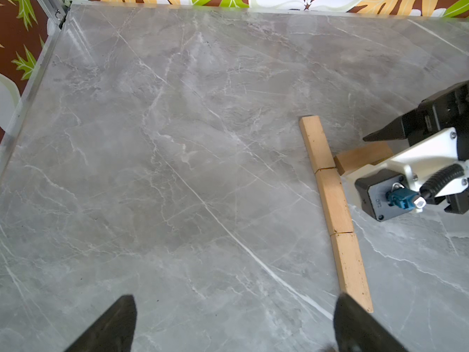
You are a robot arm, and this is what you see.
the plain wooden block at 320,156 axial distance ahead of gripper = 220 millimeters
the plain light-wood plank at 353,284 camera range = 249 millimeters
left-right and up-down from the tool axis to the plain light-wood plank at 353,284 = right: 126 millimeters / down: 120 millimeters
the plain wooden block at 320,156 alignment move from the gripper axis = right: 112 millimeters / down: 30 millimeters
